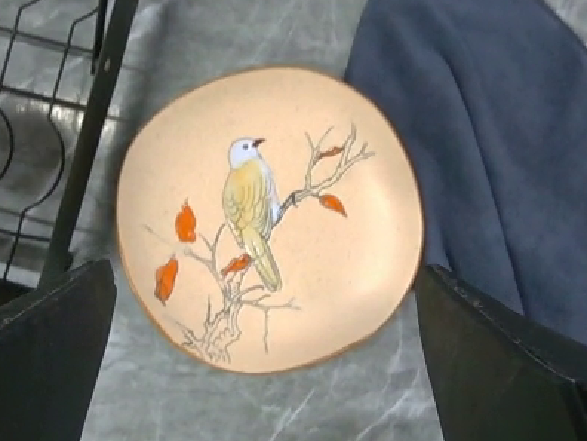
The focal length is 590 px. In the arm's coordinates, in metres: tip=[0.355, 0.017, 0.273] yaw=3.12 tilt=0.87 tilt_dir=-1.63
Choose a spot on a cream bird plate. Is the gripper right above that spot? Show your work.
Cream bird plate: at (272, 221)
Where the gripper would land: (265, 229)
Gap right in the image ≈ 0.005 m
Gap up in the image ≈ 0.005 m
Image right, in the arm's axes = (cos(yaw), sin(yaw)) = (cos(3.12), sin(3.12)) = (-1.000, 0.022)
Image up, in the arm's axes = (-sin(yaw), cos(yaw)) = (-0.022, -1.000)
Move = gap right · image right + gap up · image up = 0.005 · (-1.000, 0.022) + 0.005 · (-0.022, -1.000) = (-0.005, -0.005) m
New position = tip + move = (0.355, 0.017) + (-0.005, -0.005) = (0.350, 0.012) m
Length of the move = √((-0.005)² + (-0.005)²) = 0.007 m
Lined up (within 0.02 m)? 0.007 < 0.02, so yes
